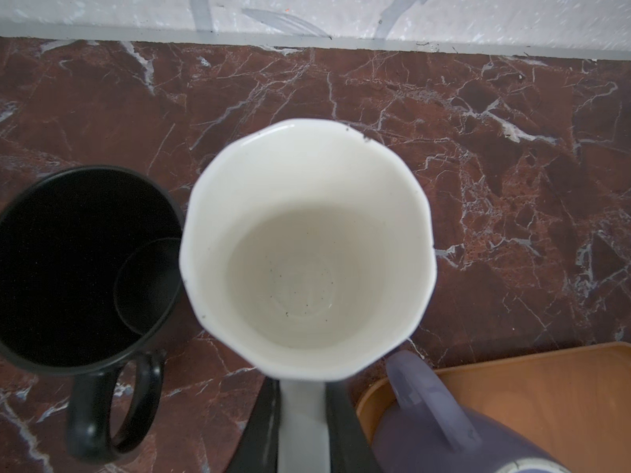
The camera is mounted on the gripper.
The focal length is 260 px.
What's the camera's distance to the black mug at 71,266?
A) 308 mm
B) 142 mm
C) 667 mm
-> B)
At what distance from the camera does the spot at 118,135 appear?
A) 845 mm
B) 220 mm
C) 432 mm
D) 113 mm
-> B)
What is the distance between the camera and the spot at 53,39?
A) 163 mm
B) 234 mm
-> B)
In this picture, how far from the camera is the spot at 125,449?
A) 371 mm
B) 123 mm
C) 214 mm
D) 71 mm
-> B)
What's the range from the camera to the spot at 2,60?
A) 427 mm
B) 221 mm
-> B)
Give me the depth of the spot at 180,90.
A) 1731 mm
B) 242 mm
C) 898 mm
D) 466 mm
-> B)
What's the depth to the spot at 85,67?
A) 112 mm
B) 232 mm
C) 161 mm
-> B)
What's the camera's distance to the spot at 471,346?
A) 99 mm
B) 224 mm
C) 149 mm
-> B)
